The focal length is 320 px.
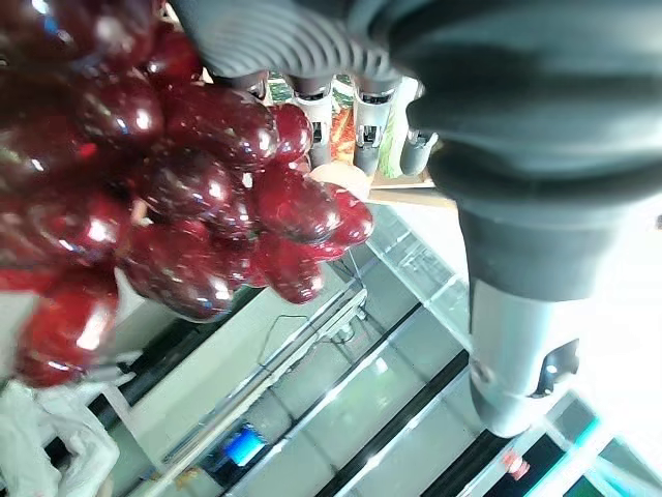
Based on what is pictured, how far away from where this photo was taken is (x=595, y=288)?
7.9 cm

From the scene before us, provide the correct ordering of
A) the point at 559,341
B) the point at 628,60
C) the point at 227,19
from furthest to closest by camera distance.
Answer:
the point at 559,341 > the point at 227,19 > the point at 628,60

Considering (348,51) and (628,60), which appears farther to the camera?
(348,51)

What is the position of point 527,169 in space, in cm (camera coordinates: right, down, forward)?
(3.6, -1.8, 6.1)

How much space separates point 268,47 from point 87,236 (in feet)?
0.246

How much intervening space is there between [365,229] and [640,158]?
0.250 ft

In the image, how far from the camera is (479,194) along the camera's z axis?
0.226 ft

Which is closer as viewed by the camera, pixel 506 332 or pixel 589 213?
pixel 589 213

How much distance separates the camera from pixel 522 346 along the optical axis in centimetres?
9.8

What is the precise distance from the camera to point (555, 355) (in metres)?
0.105

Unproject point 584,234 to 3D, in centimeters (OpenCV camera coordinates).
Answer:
(5.2, -0.7, 6.7)

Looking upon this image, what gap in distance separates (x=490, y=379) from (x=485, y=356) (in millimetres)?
13

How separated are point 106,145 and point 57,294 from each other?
0.049 meters

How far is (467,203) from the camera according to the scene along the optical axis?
0.238 ft

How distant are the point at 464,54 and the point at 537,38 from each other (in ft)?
0.037

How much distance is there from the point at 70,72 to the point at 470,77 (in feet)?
0.341

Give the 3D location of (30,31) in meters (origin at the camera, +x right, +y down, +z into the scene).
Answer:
(-0.076, -0.058, 0.078)

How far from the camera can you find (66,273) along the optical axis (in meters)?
0.101

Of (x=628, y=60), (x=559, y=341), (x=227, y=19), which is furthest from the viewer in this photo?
(x=559, y=341)

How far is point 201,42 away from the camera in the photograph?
7.0 centimetres

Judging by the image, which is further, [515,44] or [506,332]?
[506,332]

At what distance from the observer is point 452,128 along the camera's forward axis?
63 mm

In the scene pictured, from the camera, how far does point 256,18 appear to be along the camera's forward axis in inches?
2.57
